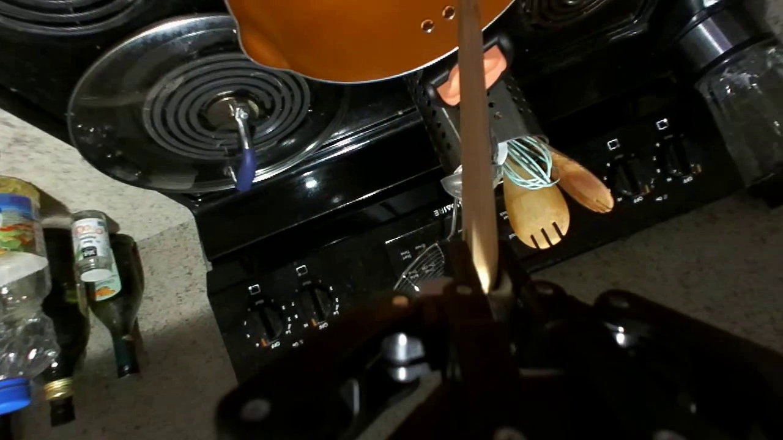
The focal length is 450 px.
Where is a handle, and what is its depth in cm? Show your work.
Pixel: (246, 175)
Endpoints: (244, 108), (246, 190)
Apparent span = sqrt((246 - 244)^2 + (190 - 108)^2) = 82 px
Actual span: about 9.3 cm
Distance = focal length * actual span / apparent span = 450 * 9.3 / 82 = 51.0 cm
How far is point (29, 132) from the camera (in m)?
0.51
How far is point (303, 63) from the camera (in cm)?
33.9
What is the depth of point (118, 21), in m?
0.38
